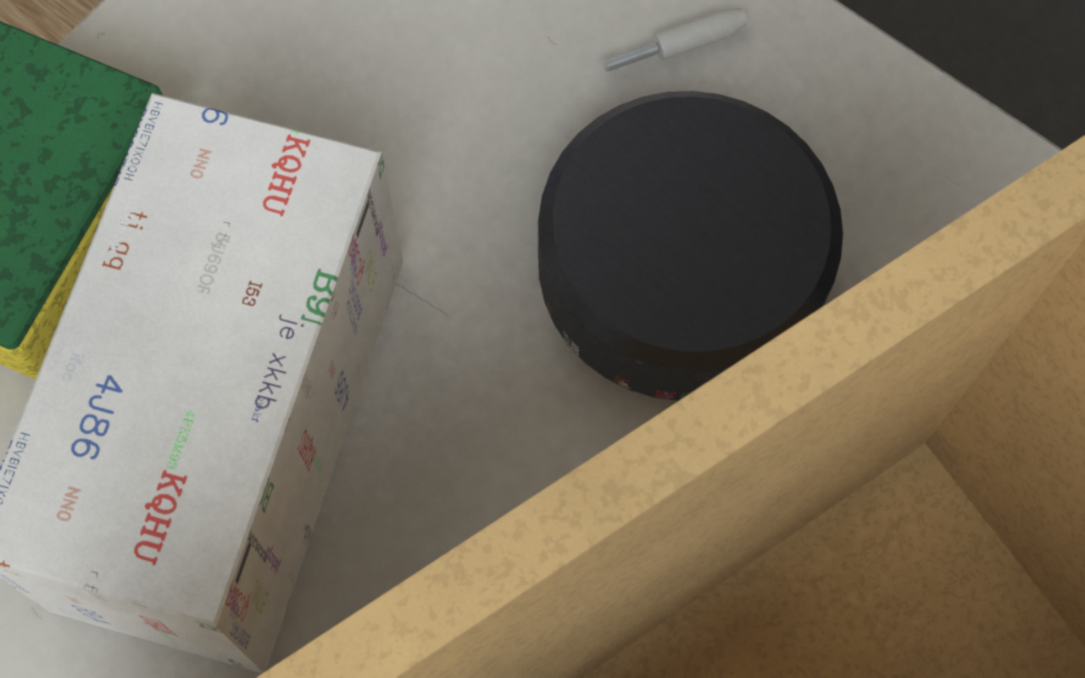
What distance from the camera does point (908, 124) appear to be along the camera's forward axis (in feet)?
1.672

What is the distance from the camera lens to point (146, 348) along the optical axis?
40.6 cm

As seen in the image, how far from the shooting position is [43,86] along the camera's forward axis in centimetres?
47.6

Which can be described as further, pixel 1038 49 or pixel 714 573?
pixel 1038 49

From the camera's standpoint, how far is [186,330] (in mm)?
407

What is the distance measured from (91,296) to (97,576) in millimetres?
70

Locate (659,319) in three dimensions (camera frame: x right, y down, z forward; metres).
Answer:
(0.032, -0.005, 0.450)

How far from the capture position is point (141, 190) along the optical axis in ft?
1.378

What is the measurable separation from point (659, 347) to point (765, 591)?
74 millimetres

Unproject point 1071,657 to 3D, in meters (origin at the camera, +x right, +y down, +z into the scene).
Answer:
(0.143, 0.086, 0.452)

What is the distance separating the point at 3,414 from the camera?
18.79 inches

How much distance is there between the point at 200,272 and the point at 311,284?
2.8 cm

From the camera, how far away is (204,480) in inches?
15.53

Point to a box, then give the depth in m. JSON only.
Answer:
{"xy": [201, 383], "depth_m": 0.403}

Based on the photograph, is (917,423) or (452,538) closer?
(917,423)

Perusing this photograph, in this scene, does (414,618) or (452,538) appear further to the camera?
(452,538)

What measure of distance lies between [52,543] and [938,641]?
0.234 meters

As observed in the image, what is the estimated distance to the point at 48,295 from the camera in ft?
1.507
